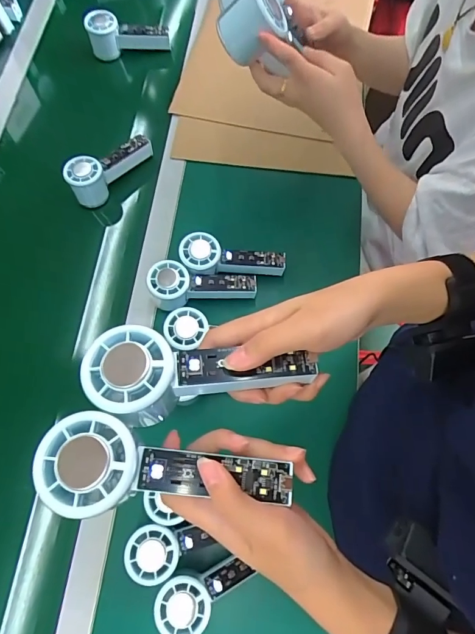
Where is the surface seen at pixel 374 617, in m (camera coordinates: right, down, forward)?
(0.081, 0.178, 0.236)

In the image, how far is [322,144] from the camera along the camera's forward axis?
2.217ft

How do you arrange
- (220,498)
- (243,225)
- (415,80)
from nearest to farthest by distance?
(220,498)
(415,80)
(243,225)

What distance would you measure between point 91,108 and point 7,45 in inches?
7.29

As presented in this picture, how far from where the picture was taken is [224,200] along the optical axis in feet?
2.402

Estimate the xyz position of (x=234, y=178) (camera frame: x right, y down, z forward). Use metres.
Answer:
(-0.006, -0.239, 0.690)

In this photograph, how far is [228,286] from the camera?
1.849 feet

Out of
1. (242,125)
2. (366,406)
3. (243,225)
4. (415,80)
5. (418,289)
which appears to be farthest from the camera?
(243,225)

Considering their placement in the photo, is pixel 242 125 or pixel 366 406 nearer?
pixel 366 406

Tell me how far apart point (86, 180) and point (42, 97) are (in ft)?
1.496

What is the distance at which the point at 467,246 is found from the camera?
0.491m

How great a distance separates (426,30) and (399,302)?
0.502 m

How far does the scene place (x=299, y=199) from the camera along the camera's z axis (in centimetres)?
70.9

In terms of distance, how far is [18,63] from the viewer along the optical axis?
79.8 cm

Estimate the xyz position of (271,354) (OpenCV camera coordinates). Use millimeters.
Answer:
(22, 24, 257)

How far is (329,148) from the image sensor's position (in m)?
0.677

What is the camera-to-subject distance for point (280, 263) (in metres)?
0.579

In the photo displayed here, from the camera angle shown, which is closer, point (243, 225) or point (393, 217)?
point (393, 217)

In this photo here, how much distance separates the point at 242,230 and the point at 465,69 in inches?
17.00

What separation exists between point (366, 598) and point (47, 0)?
1083 millimetres

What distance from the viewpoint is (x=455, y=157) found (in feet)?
1.538

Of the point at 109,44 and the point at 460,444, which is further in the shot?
the point at 109,44

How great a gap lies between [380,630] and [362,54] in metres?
0.652
